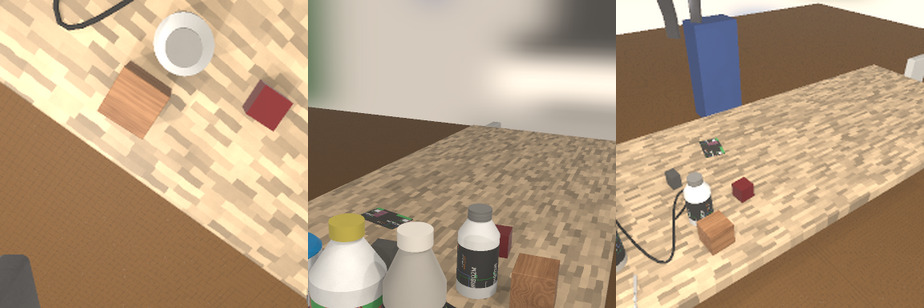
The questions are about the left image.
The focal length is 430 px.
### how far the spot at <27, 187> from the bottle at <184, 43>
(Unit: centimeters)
107.9

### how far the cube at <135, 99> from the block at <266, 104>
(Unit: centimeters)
13.2

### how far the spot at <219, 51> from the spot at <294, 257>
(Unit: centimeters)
27.3

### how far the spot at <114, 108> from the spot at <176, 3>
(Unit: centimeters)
12.4

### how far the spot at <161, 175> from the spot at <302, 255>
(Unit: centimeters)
20.9

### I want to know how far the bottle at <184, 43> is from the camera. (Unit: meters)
0.351

